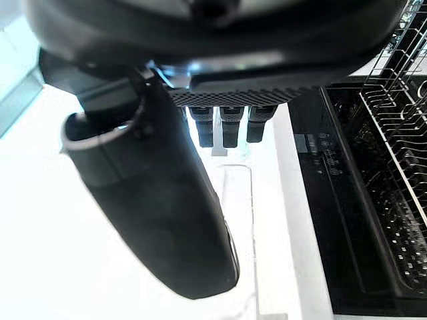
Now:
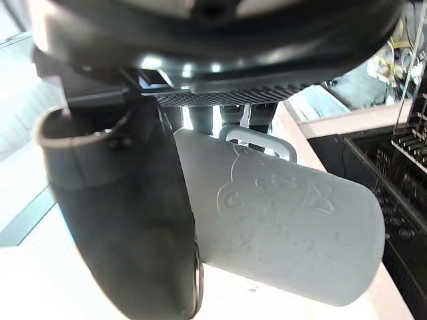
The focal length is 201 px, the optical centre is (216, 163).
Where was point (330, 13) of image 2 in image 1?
on the gripper
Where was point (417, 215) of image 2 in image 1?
[352, 158]
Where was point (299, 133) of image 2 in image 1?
hidden
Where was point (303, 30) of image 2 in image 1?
on the gripper
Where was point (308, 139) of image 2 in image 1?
hidden
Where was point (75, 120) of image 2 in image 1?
on the gripper
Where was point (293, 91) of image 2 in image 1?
on the gripper
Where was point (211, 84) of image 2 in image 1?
on the gripper
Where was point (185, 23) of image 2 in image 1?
on the gripper
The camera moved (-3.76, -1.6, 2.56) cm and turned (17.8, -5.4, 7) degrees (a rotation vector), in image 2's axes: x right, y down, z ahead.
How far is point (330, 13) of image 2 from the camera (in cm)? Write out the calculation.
Match in image 1: it moves with the camera, so can't triangulate
Depth ≈ 4.3 cm
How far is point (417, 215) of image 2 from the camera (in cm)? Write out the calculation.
Match in image 1: (352, 158)
Lens distortion: too large to triangulate
Depth ≈ 36.6 cm
